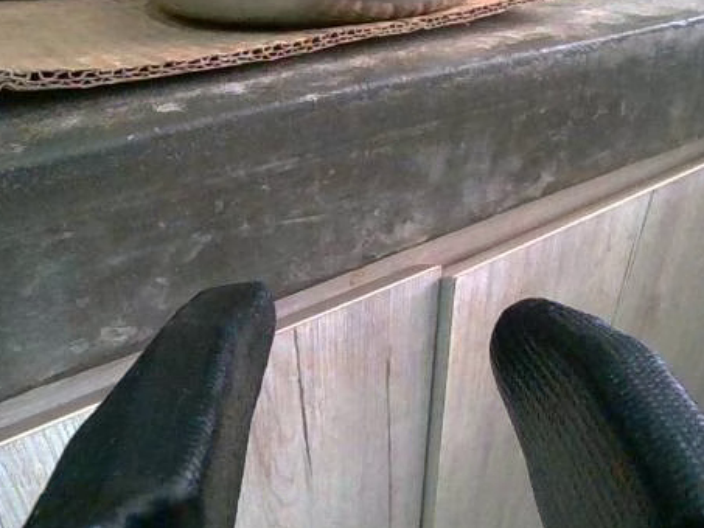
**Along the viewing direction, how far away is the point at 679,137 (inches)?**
14.1 inches.

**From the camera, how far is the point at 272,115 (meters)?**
Somewhere near 0.198 meters.

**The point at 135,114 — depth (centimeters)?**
It's about 18.7 centimeters away.

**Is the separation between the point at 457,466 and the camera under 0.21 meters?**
no

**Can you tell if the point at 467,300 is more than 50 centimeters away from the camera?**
no

